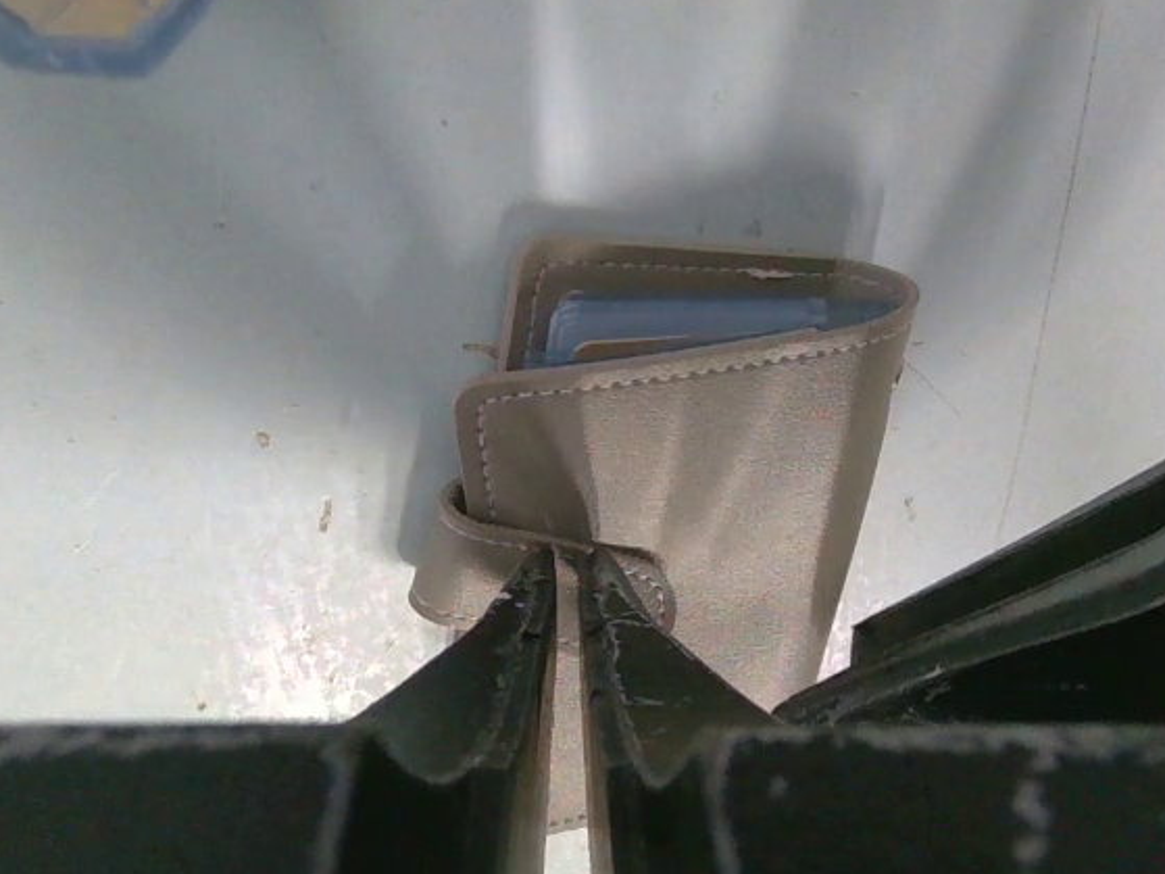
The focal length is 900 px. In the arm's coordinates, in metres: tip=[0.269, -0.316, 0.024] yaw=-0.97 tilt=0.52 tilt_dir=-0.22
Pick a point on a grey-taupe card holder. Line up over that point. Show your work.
Grey-taupe card holder: at (686, 455)
Going straight down, the gripper lands at: (528, 519)
Offset right in the picture ~ 0.023 m
Offset up in the picture ~ 0.016 m
Picture right, in the arm's axes = (cos(yaw), sin(yaw)) = (cos(-0.97), sin(-0.97)) = (0.565, -0.825)
Picture up, in the arm's axes = (-sin(yaw), cos(yaw)) = (0.825, 0.565)
Move = offset right * picture right + offset up * picture up = 0.023 * (0.565, -0.825) + 0.016 * (0.825, 0.565) = (0.026, -0.010) m
Target = tip + move = (0.269, -0.316) + (0.026, -0.010) = (0.295, -0.326) m
Distance to move = sqrt(0.026**2 + (-0.010)**2) = 0.028 m
Lined up already (within 0.02 m)? 0.028 >= 0.02, so no
